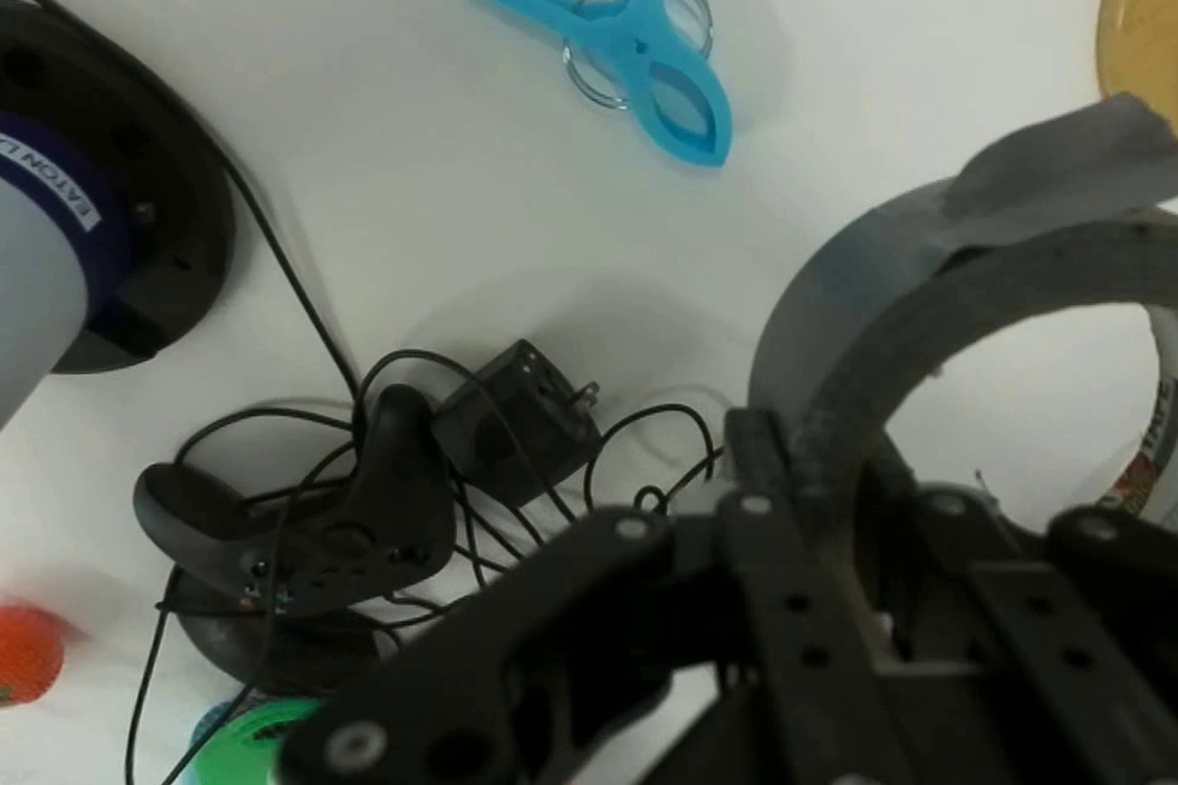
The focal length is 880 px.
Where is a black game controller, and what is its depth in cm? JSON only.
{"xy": [341, 552], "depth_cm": 42.3}
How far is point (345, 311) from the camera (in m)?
0.404
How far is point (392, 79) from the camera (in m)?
0.345
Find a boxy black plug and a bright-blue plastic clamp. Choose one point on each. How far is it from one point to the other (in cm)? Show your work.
Boxy black plug: at (515, 423), depth ~ 38.8 cm
Bright-blue plastic clamp: at (635, 39), depth ~ 32.7 cm
Offset in the image plane ~ 15.7 cm
Depth offset = 38.8 - 32.7 = 6.1 cm
Distance = sqrt(offset in the image plane**2 + depth offset**2) = sqrt(15.7**2 + 6.1**2) = 16.8 cm
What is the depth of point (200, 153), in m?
0.338
